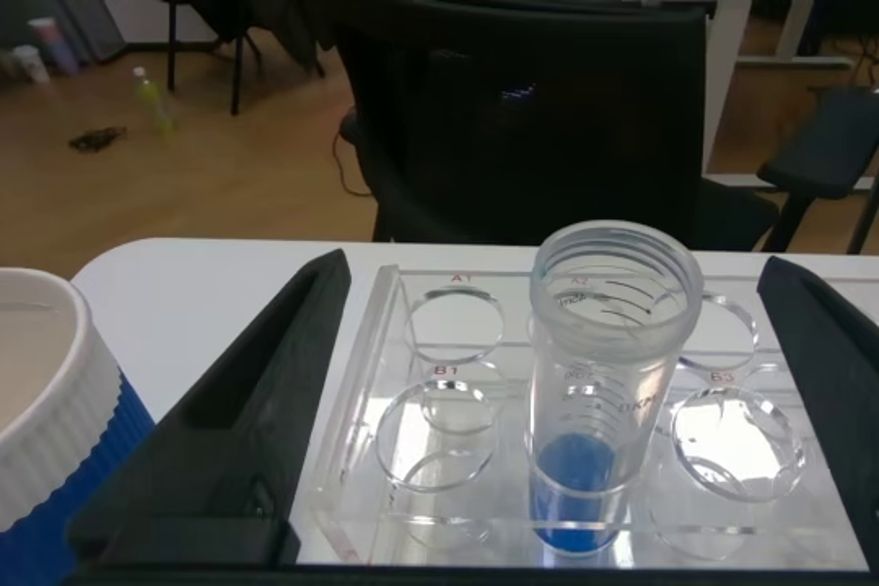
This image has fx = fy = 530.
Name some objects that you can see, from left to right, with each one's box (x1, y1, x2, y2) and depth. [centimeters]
white paper cup: [13, 46, 50, 83]; 215.6 cm
plastic bottle: [29, 18, 80, 77]; 211.6 cm
plastic bottle: [133, 67, 176, 133]; 176.9 cm
black chair: [326, 0, 778, 251]; 46.4 cm

